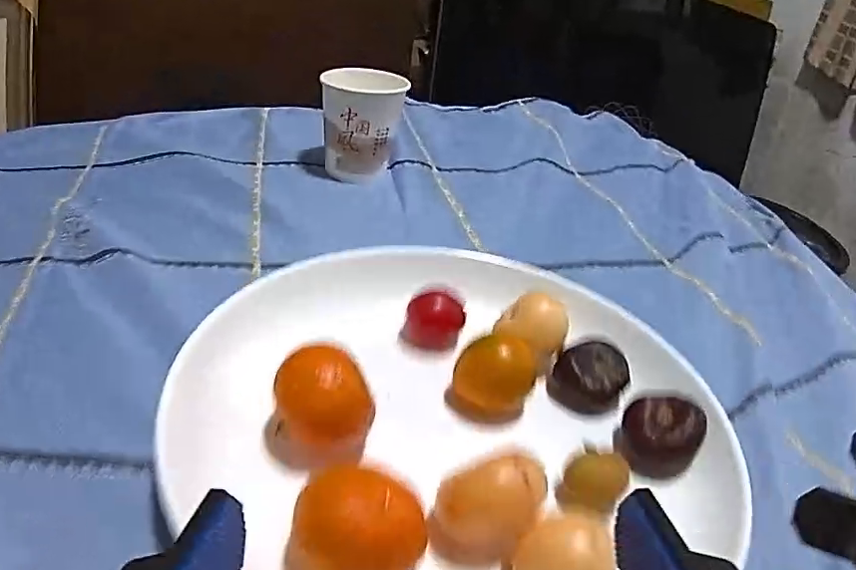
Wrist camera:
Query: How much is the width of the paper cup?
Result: Probably around 6 cm.
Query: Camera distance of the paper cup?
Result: Estimated at 44 cm.
